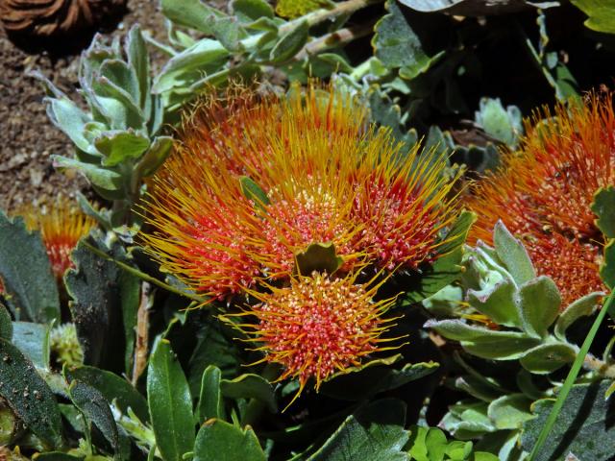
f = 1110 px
Q1. What's the range from the camera to the blade of grass at (144, 275)?
A1. 35.1 cm.

Q2. Tell me the width of the blade of grass at (144, 275) in the real world.
A2. 0.2 cm.

Q3. How far does the red and yellow flower head at (293, 192) lie from the point of view of this shot?
A3. 34.1 cm.

Q4. Compute the real length of the red and yellow flower head at (293, 192).
A4. 9.5 cm.

